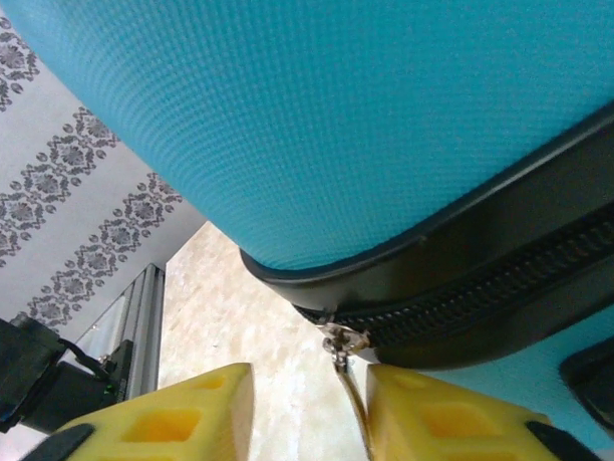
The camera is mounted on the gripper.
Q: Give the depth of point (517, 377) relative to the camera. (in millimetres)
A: 89 millimetres
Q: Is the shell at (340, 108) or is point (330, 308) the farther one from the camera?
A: point (330, 308)
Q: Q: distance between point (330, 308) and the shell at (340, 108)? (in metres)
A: 0.040 metres
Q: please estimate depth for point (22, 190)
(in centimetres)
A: 59.5 centimetres
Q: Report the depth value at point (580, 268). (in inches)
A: 2.4 inches
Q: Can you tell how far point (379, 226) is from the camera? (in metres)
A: 0.063 metres
